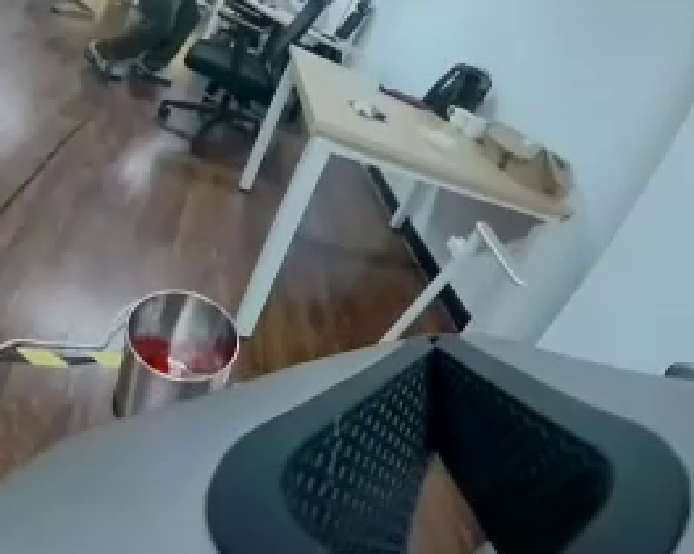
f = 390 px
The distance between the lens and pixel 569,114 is 1.31 m.
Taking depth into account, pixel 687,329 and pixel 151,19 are 2.90 m apart.
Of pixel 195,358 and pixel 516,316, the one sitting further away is pixel 516,316.
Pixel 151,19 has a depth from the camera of 2.02 m.
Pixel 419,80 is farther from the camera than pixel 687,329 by 1.72 m.
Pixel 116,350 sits 1.09 m from the camera.
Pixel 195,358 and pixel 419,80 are 2.25 m apart.
